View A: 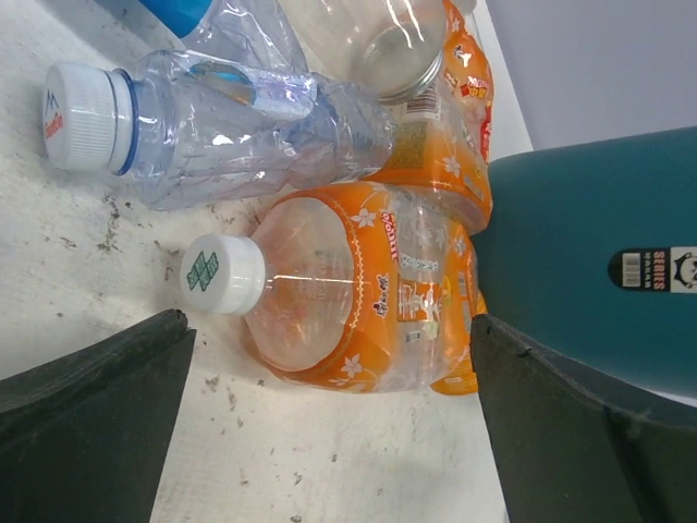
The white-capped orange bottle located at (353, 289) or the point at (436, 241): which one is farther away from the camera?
the point at (436, 241)
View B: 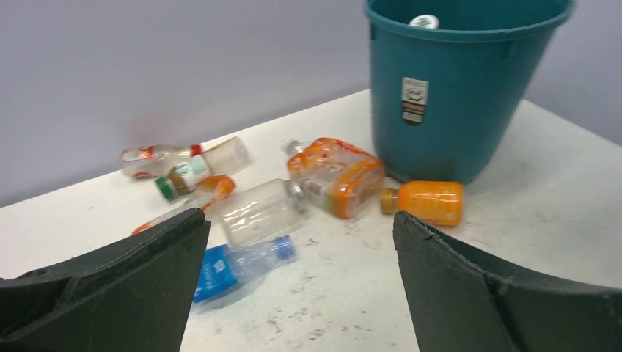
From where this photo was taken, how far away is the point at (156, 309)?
10.1 centimetres
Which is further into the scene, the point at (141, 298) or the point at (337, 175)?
the point at (337, 175)
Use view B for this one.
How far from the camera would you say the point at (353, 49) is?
72.0 centimetres
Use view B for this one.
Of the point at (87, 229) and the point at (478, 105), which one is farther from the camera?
the point at (87, 229)
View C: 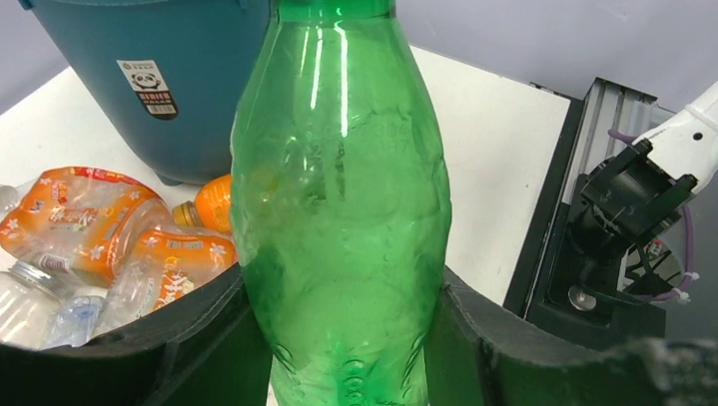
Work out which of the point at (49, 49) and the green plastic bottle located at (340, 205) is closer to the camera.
the green plastic bottle located at (340, 205)
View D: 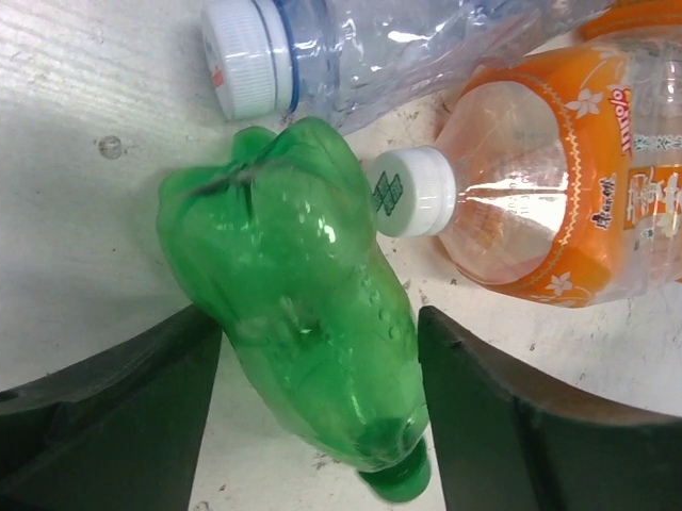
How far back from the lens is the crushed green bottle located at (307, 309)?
11.8 centimetres
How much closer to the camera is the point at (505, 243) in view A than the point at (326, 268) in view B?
6.5 centimetres
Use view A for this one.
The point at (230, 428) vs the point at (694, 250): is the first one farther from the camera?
no
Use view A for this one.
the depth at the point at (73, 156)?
13.5 centimetres
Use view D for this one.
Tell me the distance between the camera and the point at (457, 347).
10.4 centimetres
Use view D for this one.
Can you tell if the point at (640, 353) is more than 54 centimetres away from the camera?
no
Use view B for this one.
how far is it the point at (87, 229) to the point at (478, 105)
63.5 centimetres
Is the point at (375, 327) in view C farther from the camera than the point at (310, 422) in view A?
no
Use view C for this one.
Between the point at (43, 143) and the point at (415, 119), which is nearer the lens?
the point at (415, 119)
